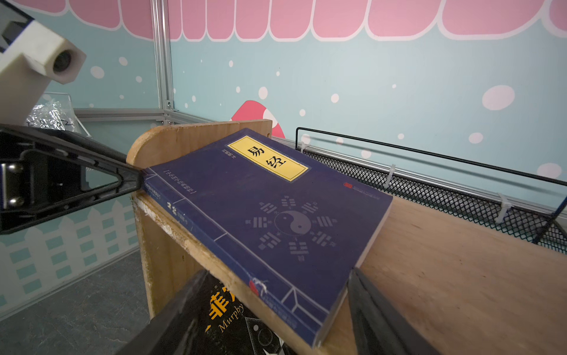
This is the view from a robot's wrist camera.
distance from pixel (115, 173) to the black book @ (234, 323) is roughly 203 mm
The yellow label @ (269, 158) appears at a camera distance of 212 mm.
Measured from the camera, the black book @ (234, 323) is 238 mm away.
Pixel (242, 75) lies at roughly 513 mm from the camera.
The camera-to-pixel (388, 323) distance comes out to 61 mm.
